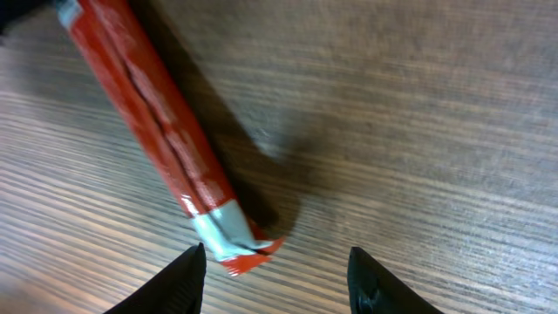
How far is the red wrapper near (101, 24) laterally from where the fingertips are?
(A) left by 5.6 centimeters (B) right by 5.6 centimeters
A
how far forward must the claw go to be level with the red wrapper near (101, 24)
(A) 2.7 centimeters (B) 1.2 centimeters
A
In the wrist camera's image, what's the vertical gap between the red wrapper near (101, 24) and the gripper's pointing direction?
(A) down by 7.2 centimeters (B) up by 7.2 centimeters
B
